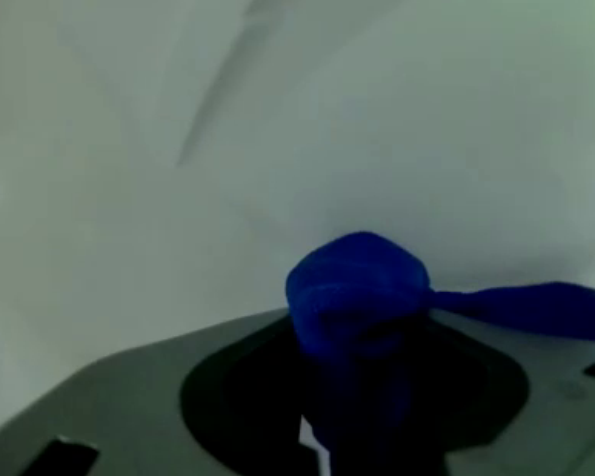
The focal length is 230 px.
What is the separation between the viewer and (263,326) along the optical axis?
84 mm

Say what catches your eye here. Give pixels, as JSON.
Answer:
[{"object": "bunched blue cloth", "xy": [354, 289]}]

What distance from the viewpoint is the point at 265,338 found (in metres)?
0.076

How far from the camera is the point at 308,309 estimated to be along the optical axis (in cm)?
8.5

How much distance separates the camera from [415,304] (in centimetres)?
8.2

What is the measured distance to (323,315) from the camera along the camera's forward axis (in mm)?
84

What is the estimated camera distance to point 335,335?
88 millimetres
